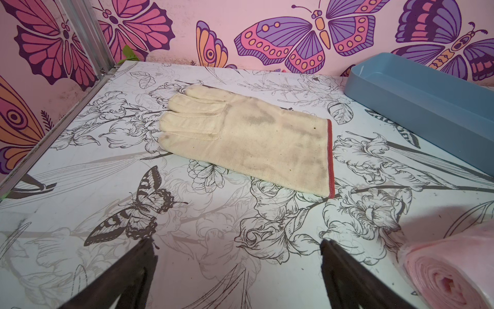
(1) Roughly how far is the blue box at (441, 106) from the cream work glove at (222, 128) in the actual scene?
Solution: approx. 44.3 centimetres
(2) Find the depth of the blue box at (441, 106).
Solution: approx. 34.4 centimetres
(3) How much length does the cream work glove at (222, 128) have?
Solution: approx. 23.3 centimetres
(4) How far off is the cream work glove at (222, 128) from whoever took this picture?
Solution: approx. 23.7 centimetres
